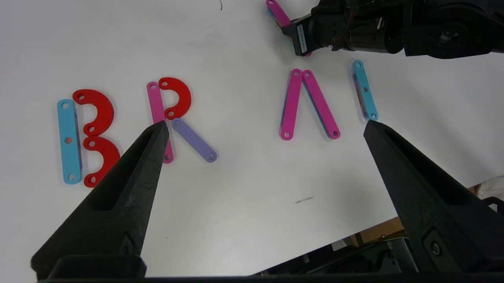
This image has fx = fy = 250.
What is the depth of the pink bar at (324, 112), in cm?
44.3
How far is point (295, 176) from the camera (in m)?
0.405
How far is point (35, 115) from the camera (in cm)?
35.1
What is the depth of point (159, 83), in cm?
39.6
